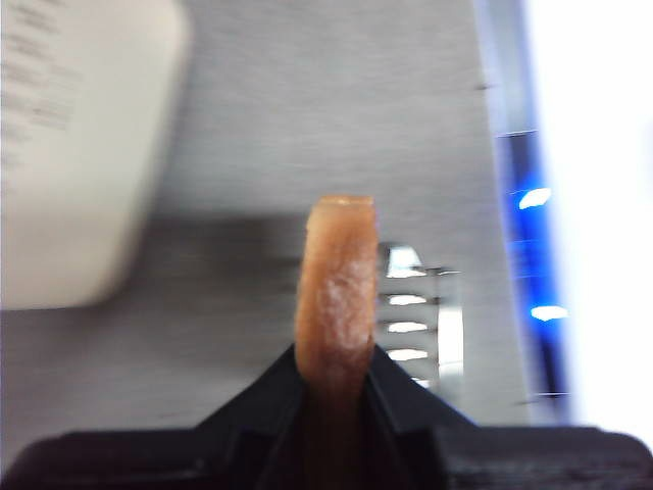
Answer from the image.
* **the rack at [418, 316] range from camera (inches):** 12.7
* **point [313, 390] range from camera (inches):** 3.8
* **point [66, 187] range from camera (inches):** 10.1
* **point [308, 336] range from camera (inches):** 3.7
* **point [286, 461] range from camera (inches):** 3.4
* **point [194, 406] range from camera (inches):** 13.2
